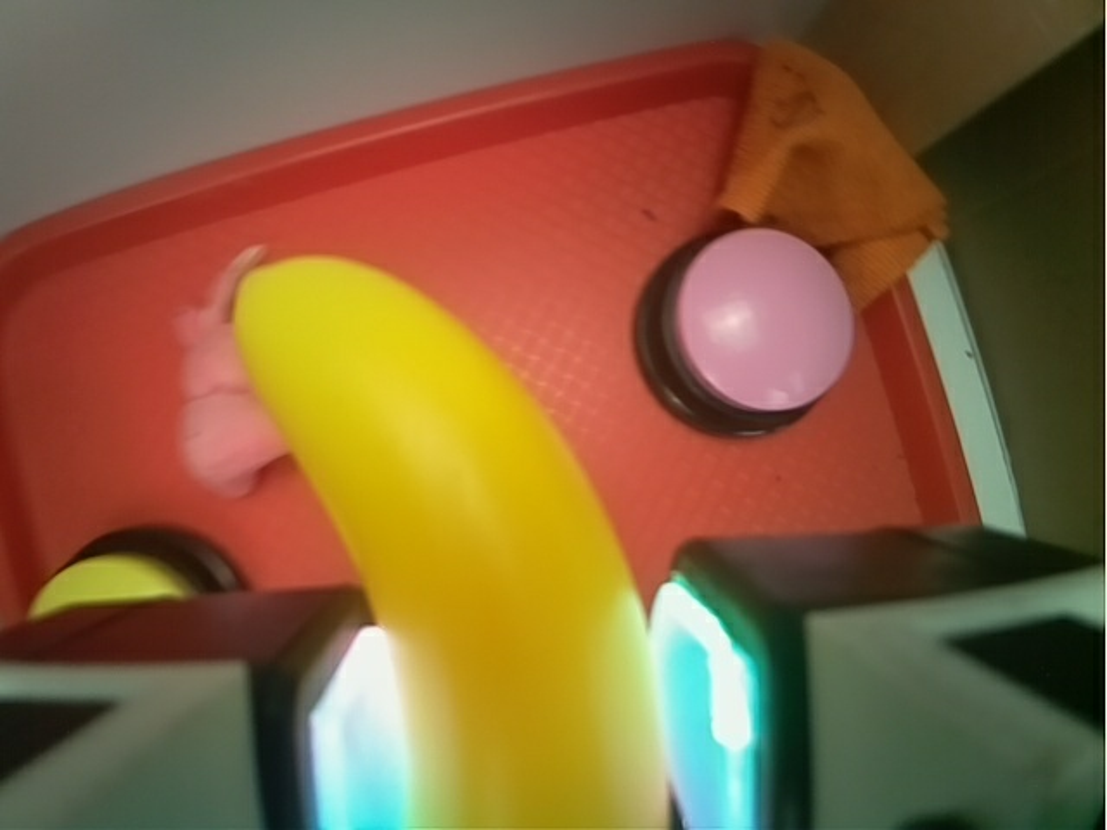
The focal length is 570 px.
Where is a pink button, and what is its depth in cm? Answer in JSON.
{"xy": [763, 303], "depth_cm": 20.7}
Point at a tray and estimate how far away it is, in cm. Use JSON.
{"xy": [528, 199], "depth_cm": 24.1}
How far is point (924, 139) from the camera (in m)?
0.209
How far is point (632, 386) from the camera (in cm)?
23.9
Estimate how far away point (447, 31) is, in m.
0.196
